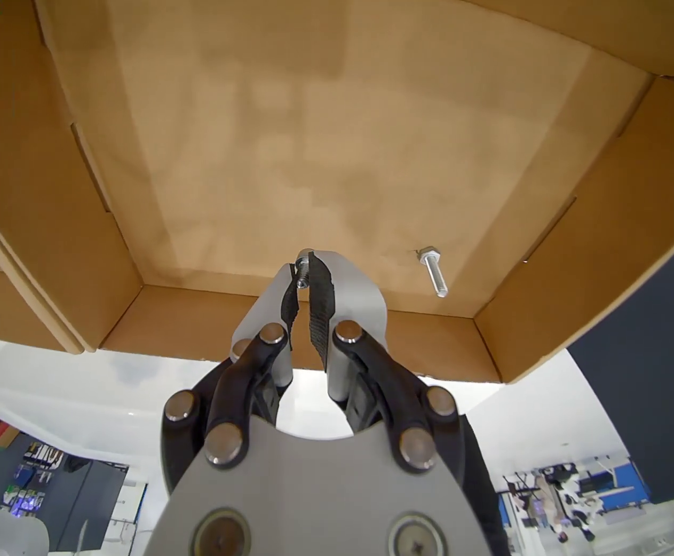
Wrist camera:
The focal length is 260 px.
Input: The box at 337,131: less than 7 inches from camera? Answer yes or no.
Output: yes
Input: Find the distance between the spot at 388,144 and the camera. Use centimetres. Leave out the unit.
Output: 13.9
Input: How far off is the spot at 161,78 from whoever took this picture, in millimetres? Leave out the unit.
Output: 112
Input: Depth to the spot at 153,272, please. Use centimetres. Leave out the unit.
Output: 19.7
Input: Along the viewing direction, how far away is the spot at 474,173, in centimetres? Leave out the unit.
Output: 15.1
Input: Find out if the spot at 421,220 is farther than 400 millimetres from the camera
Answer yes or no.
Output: no
